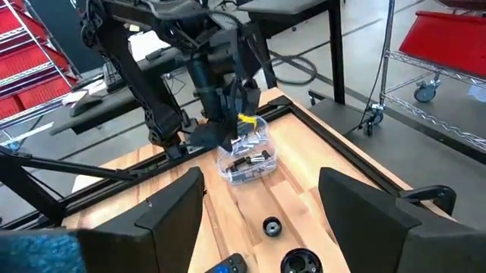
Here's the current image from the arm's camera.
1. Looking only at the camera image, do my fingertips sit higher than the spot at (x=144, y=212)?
Yes.
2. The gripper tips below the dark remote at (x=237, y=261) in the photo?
No.
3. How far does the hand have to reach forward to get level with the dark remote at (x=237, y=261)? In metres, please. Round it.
Roughly 0.23 metres ahead of the tips.
